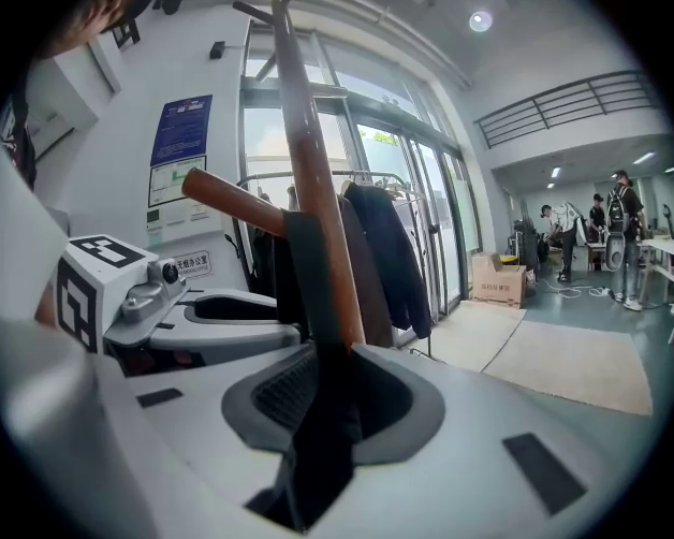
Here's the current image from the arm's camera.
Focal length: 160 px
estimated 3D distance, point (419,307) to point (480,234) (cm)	313.5
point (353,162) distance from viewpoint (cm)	125.5
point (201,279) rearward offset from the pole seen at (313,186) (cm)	47.3
